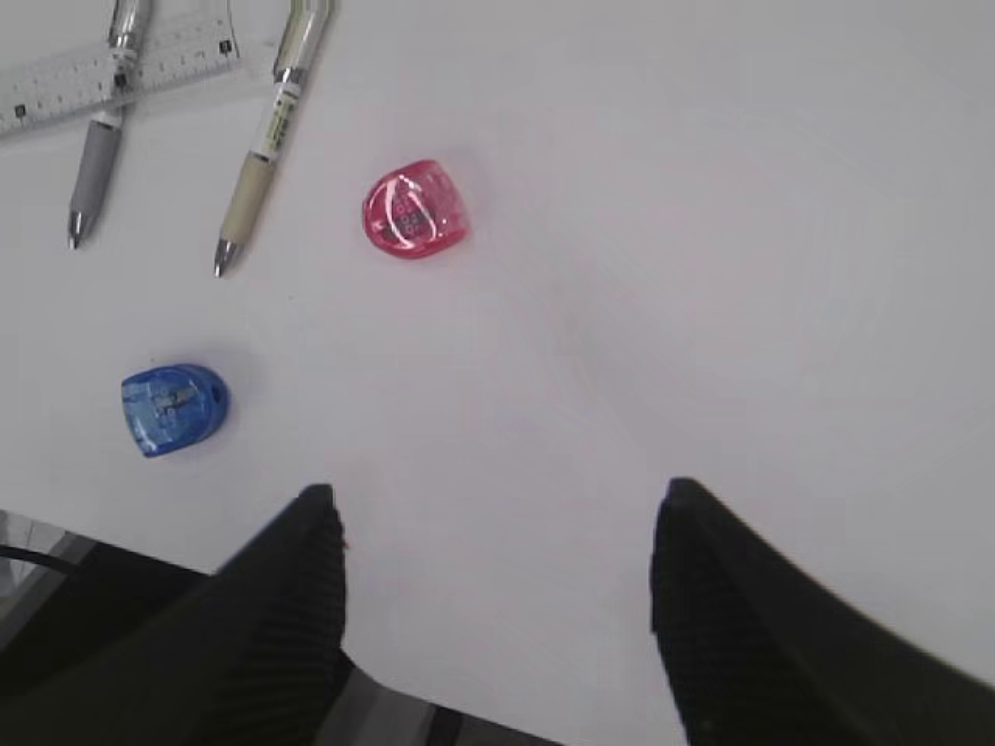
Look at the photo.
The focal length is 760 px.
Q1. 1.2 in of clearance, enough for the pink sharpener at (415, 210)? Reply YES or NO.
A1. NO

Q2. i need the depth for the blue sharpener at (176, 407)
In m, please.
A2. About 0.326 m

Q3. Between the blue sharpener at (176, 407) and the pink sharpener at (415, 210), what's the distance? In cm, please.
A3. About 13.2 cm

